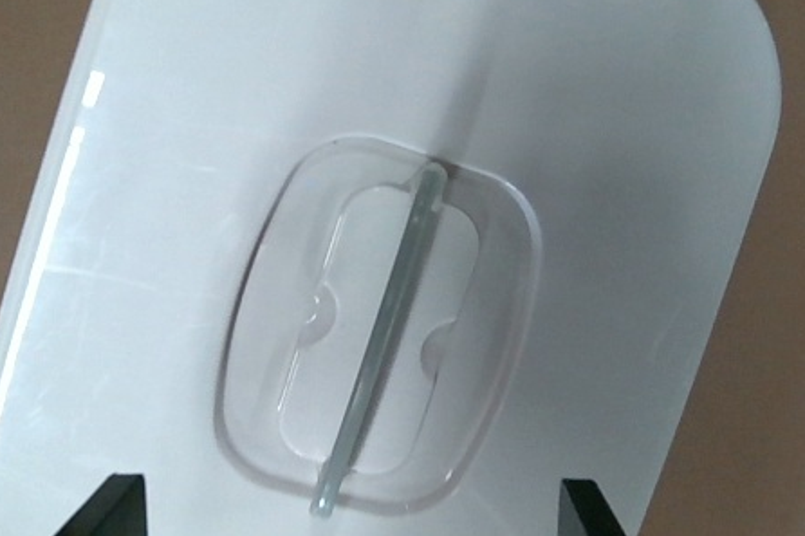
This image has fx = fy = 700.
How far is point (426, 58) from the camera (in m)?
0.24
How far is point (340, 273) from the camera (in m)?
0.24
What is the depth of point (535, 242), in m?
0.25
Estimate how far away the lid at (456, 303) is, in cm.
24.7
